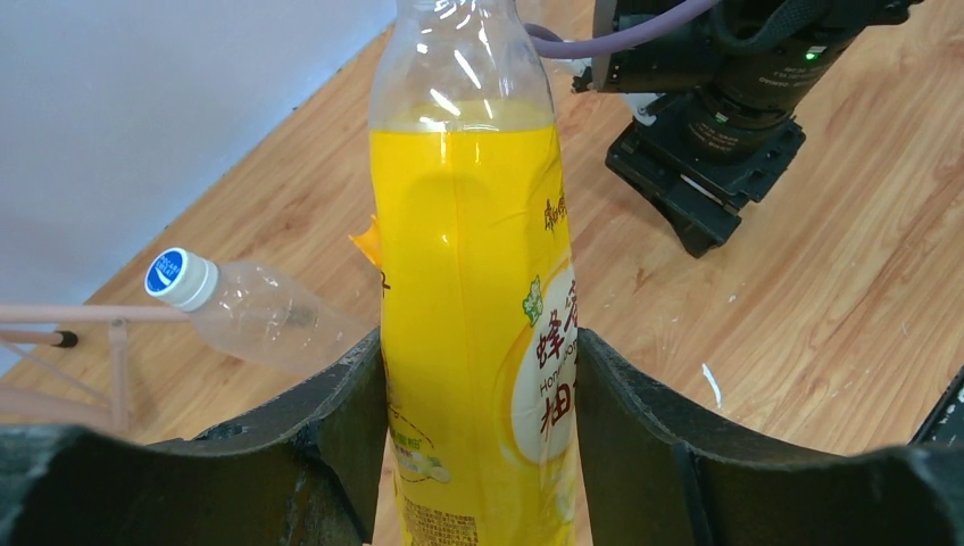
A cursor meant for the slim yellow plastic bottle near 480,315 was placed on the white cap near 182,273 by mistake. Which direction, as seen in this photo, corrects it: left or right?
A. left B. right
B. right
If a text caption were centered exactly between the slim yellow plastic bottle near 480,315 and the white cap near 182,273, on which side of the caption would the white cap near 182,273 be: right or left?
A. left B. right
A. left
